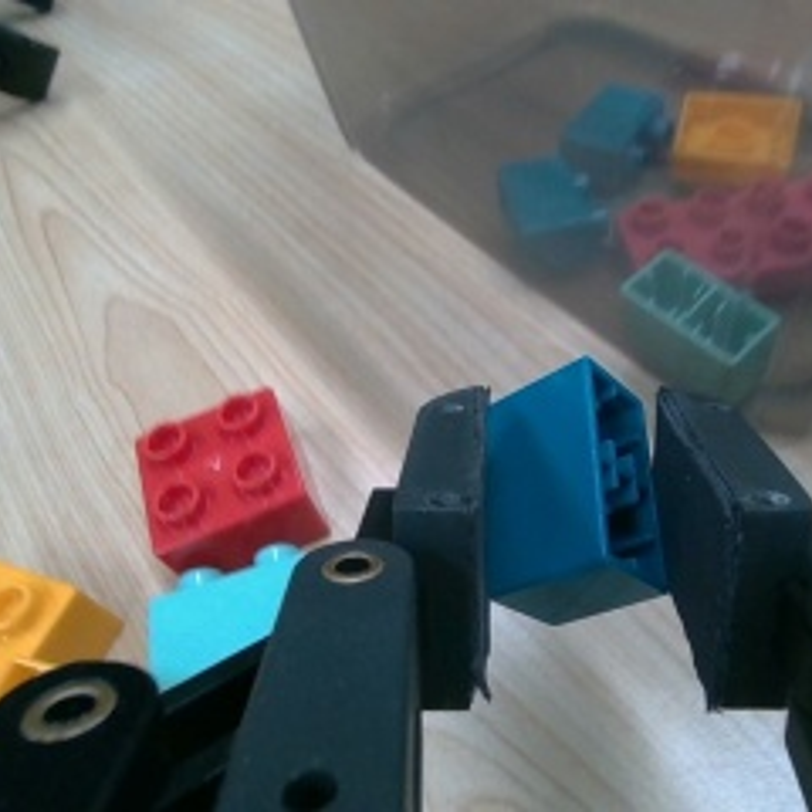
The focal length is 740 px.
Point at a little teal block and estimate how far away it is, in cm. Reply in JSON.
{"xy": [570, 522], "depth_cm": 9.2}
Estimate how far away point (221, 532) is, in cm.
14.6
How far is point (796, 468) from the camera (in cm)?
16.4
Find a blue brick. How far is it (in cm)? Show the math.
Position in the image: (556, 218)
Opposite edges: (521, 163), (586, 261)
Size in pixels = √((586 - 521)² + (261 - 163)²) = 118 px
True size ≈ 2.7 cm
Distance = focal length · true size / size in pixels = 740 · 2.7 / 118 = 16.9 cm
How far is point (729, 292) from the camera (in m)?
0.144
